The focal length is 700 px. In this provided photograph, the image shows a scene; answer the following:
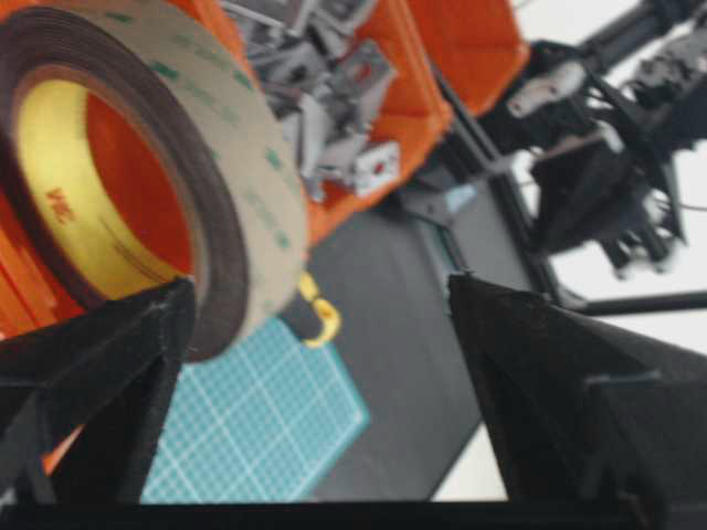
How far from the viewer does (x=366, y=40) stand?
0.306 m

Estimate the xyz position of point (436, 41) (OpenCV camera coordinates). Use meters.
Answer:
(0.057, -0.128, 0.410)

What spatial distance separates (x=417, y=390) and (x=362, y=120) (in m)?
0.487

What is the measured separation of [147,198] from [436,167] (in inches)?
19.40

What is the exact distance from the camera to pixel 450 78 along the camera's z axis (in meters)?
0.418

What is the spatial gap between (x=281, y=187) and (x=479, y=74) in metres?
0.252

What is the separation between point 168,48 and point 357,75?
14.3cm

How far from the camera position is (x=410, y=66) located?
310 mm

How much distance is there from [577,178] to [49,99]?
0.287 metres

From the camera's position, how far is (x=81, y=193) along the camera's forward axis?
249 millimetres

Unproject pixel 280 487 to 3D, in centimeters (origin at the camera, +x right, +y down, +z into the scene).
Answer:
(-5.0, 19.2, 59.4)

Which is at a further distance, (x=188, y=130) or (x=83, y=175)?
(x=83, y=175)

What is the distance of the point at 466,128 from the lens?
370 mm

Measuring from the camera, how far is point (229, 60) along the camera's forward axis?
0.610 feet

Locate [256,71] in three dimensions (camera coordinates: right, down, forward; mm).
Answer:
(-36, -81, 301)

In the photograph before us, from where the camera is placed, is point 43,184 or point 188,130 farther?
point 43,184

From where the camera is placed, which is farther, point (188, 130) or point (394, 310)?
point (394, 310)

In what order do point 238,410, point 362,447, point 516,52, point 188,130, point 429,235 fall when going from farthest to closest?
point 429,235 > point 362,447 > point 238,410 > point 516,52 > point 188,130

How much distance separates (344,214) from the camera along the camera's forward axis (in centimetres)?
32.8

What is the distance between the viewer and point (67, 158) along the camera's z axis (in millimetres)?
241

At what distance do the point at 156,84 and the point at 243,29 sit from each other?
0.111 metres

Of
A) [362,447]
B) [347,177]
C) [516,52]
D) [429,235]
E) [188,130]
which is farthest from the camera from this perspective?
[429,235]

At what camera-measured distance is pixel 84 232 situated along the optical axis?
0.812 feet
